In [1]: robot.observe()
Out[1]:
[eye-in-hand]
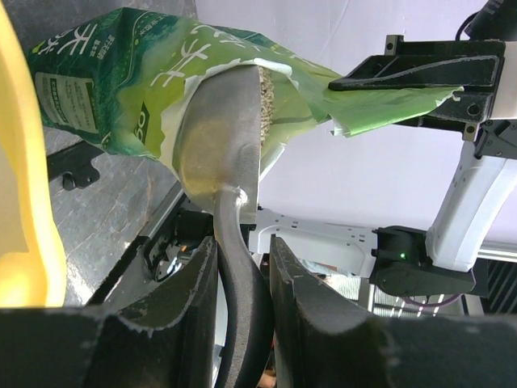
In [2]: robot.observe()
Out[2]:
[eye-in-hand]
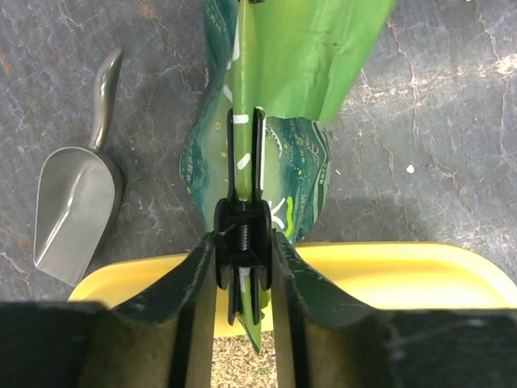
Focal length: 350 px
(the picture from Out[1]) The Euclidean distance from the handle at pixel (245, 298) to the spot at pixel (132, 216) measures 42.8 cm.
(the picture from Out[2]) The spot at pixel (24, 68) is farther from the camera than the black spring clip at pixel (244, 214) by 22.4 cm.
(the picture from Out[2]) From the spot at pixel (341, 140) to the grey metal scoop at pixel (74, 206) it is 28.0 cm.
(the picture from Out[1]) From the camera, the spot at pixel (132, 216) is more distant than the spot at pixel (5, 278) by 27.8 cm.
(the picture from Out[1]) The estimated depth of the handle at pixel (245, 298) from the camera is 11.5 cm.
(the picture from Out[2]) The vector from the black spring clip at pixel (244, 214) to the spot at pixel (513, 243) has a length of 29.1 cm.
